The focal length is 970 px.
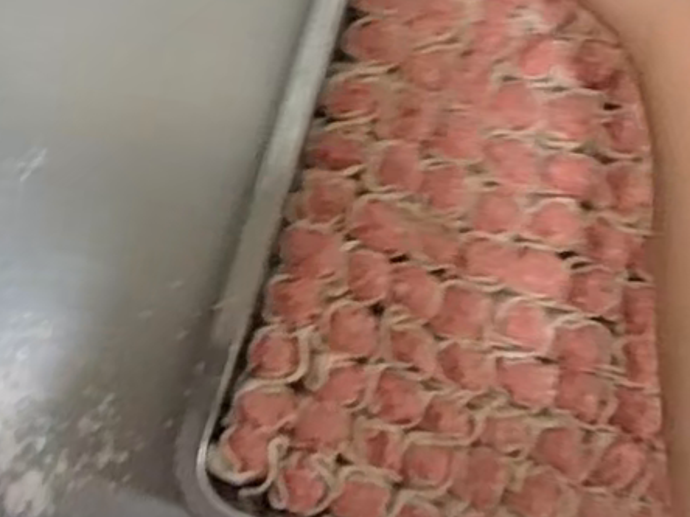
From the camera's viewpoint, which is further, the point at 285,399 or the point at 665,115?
the point at 285,399

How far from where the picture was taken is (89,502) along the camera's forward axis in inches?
20.55

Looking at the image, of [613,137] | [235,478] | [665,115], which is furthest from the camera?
[613,137]

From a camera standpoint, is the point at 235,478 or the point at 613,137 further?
the point at 613,137

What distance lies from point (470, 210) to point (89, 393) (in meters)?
0.227

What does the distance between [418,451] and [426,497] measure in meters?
0.024

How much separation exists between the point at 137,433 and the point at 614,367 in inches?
9.91

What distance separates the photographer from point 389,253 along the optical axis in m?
0.539

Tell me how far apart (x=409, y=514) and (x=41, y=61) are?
0.320m

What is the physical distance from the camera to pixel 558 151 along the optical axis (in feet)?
1.859

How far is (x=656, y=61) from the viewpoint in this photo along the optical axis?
434 millimetres

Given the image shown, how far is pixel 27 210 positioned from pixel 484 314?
0.831 feet

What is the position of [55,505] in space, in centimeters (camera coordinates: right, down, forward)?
(-15.7, 13.5, 51.6)

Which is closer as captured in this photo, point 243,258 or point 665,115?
point 665,115

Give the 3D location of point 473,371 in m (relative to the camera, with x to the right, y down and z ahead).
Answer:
(0.061, 0.058, 0.539)

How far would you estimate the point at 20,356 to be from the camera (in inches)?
20.32

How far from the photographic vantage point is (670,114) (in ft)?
1.402

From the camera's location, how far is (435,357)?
0.538 metres

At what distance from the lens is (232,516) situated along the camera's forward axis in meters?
0.496

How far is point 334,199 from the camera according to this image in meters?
0.530

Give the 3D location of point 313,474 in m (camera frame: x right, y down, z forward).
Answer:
(-0.019, 0.110, 0.513)

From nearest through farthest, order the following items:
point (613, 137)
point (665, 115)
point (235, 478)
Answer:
point (665, 115), point (235, 478), point (613, 137)

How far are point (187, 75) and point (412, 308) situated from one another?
7.27 inches
